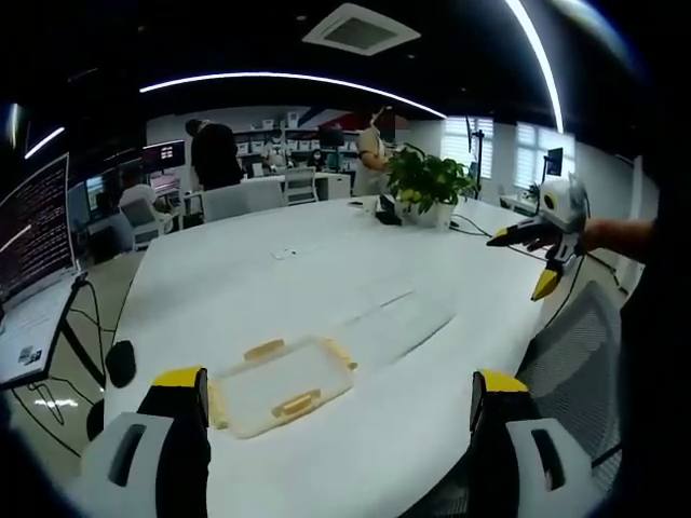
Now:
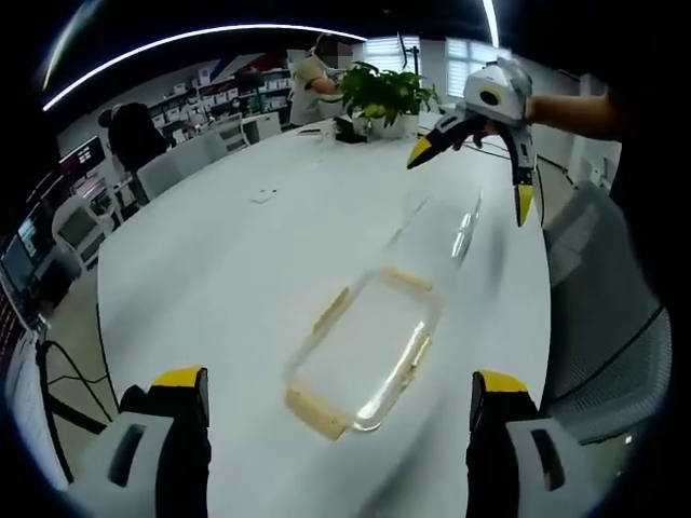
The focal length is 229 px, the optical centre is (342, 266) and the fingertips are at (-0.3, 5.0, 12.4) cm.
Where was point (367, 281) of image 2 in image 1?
[307, 344]
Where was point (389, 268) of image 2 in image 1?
[327, 340]
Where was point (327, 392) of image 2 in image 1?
[231, 401]
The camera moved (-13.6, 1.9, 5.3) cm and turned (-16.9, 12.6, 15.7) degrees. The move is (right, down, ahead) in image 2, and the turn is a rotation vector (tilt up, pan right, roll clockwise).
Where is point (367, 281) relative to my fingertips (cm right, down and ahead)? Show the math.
Match in image 1: (307, 344)
Lens distortion: small
With the camera's turn undone = (307, 344) rotated by (16.9, -12.6, -15.7) degrees = (271, 289)
Shift in x = 271 − 367 = -96 px
Pixels from centre = 271 − 342 = -71 px
Depth = (focal length × move right − pixels from centre × move ahead) ÷ shift = (229 × (-13.6) − (-71) × 5.3) ÷ (-96) = (-3114.4 − (-376.3)) ÷ (-96) = -2738.1 ÷ (-96) = 28.5 cm
Right of the camera = (x − centre x) × depth ÷ focal length = (367 − 342) × 28.5 ÷ 229 = 3.1 cm
Down from the camera = (y − centre y) × depth ÷ focal length = (281 − 266) × 28.5 ÷ 229 = 1.9 cm
Offset = (right, down, depth) − fingertips = (3.1, 1.9, 28.5) − (-0.3, 5.0, 12.4) = (3.4, -3.1, 16.1) cm
Between the fingers? no
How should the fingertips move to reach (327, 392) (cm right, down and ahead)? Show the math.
Match in image 1: (231, 401)
Lens distortion: too large to triangulate
Estimated depth ≈ 19.4 cm
Right of the camera ≈ -1.4 cm
Down from the camera ≈ 12.0 cm
Offset = (right, down, depth) − fingertips = (-1.4, 12.0, 19.4) − (-0.3, 5.0, 12.4) = (-1.1, 7.0, 7.0) cm
Between the fingers? no
